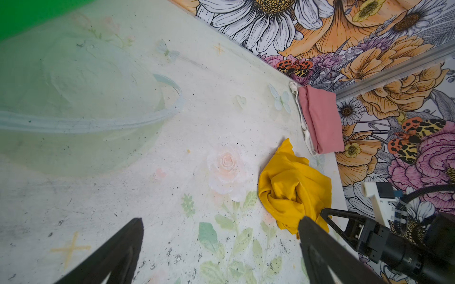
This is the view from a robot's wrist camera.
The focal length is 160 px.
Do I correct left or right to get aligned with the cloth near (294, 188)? right
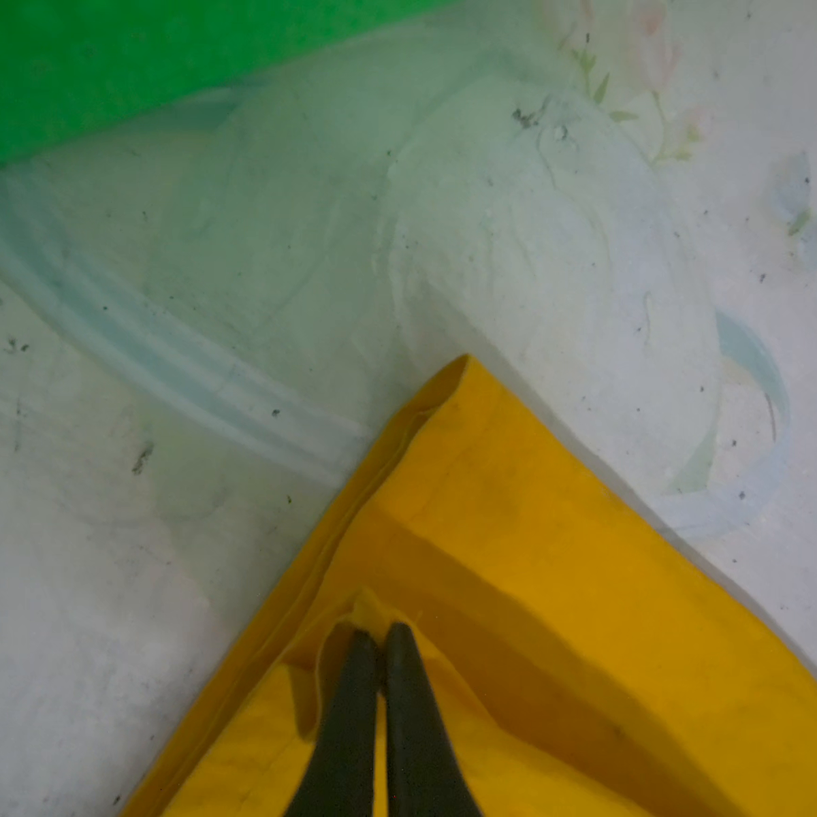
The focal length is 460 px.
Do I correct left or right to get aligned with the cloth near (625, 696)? right
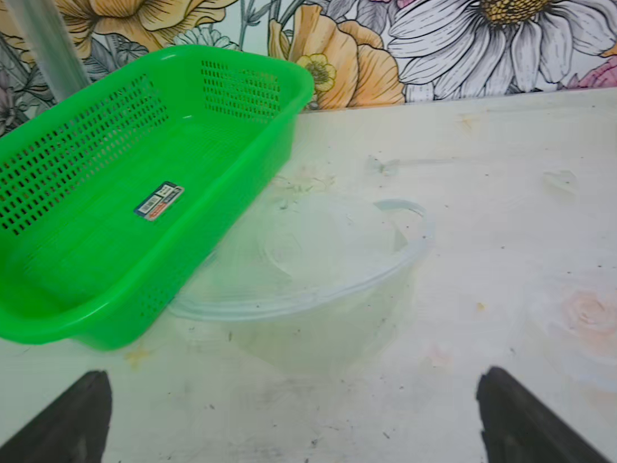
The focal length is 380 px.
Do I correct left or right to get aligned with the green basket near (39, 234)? left
